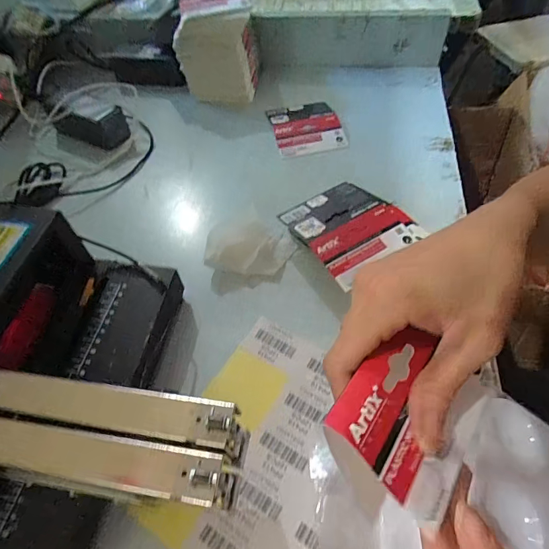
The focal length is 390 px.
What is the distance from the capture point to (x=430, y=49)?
65.7 cm

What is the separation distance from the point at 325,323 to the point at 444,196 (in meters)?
0.244

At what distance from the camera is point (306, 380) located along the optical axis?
0.359 meters

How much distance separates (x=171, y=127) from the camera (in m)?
0.610

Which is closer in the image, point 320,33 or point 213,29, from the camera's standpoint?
point 213,29

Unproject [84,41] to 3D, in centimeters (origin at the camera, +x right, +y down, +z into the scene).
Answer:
(-34.4, -42.1, 69.8)

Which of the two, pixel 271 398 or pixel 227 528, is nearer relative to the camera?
pixel 227 528

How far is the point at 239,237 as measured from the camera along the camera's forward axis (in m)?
0.436

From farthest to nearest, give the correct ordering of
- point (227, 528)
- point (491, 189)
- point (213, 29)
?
1. point (491, 189)
2. point (213, 29)
3. point (227, 528)

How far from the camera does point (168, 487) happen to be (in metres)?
0.211

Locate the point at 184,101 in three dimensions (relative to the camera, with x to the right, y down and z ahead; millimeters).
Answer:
(-151, -292, 651)

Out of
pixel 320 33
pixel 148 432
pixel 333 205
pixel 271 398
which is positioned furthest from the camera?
pixel 320 33

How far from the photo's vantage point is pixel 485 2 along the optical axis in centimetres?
94.5

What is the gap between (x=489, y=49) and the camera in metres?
0.974

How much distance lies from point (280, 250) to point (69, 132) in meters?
0.407

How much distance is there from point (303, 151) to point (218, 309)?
0.904 ft

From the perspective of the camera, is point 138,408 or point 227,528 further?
point 227,528

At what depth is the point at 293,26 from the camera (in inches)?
25.96

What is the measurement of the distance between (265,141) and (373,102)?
200 mm

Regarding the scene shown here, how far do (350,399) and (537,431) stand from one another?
4.63 inches

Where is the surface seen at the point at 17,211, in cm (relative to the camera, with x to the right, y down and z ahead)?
(-22.8, -5.5, 34.2)

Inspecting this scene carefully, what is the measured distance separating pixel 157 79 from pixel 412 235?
0.552m

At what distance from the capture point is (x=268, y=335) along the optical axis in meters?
0.388
